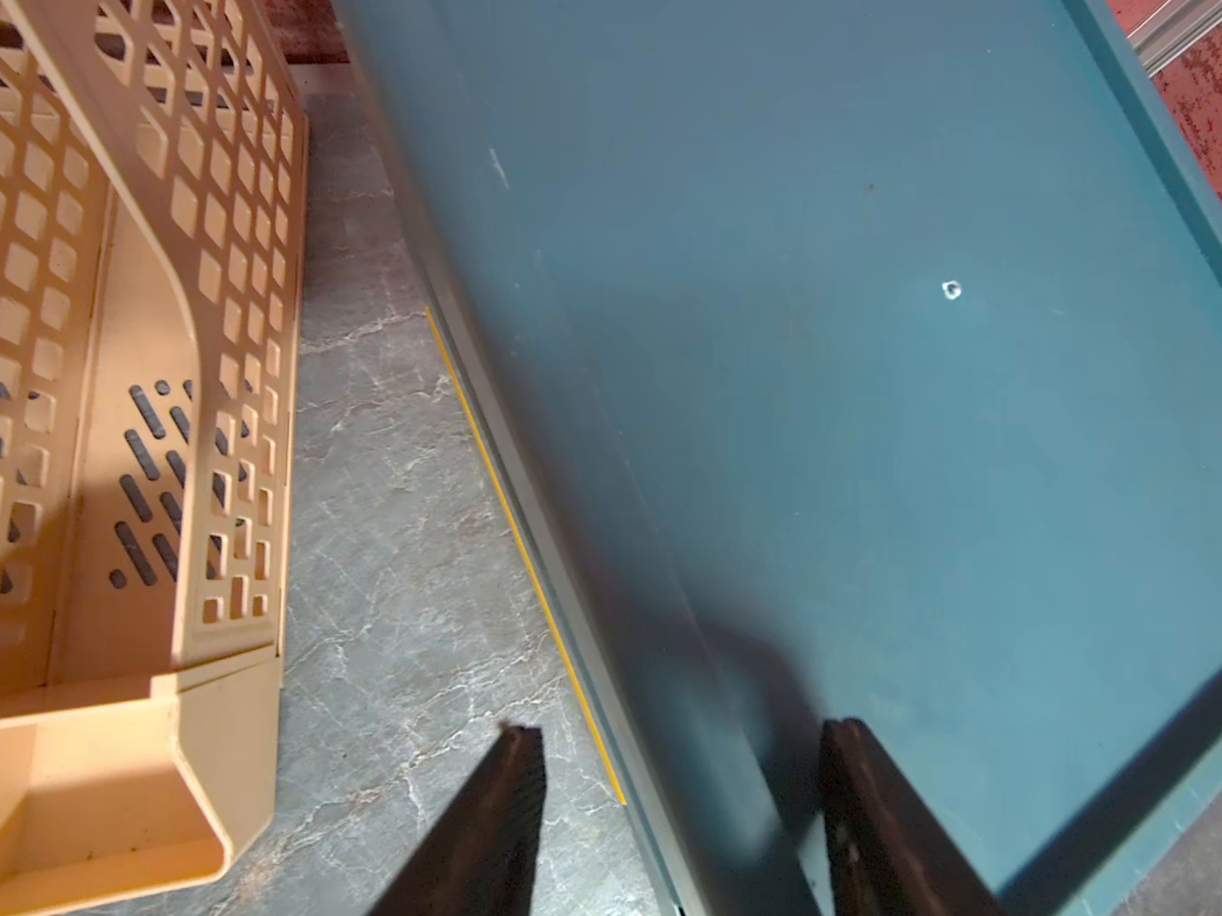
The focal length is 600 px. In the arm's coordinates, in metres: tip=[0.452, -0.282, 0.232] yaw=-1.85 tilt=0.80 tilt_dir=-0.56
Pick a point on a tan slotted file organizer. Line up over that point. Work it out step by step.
Tan slotted file organizer: at (125, 297)
Where the gripper would land: (683, 750)
Gap right in the picture ~ -0.210 m
Gap up in the picture ~ 0.149 m
Picture right, in the arm's axes = (cos(yaw), sin(yaw)) = (cos(-1.85), sin(-1.85)) = (-0.276, -0.961)
Picture up, in the arm's axes = (-sin(yaw), cos(yaw)) = (0.961, -0.276)
Move = gap right * picture right + gap up * picture up = -0.210 * (-0.276, -0.961) + 0.149 * (0.961, -0.276) = (0.201, 0.161) m
Target = tip + move = (0.452, -0.282) + (0.201, 0.161) = (0.653, -0.121) m
Length of the move = sqrt(0.201**2 + 0.161**2) = 0.258 m
Lined up before the move (within 0.02 m)? 0.258 >= 0.02, so no
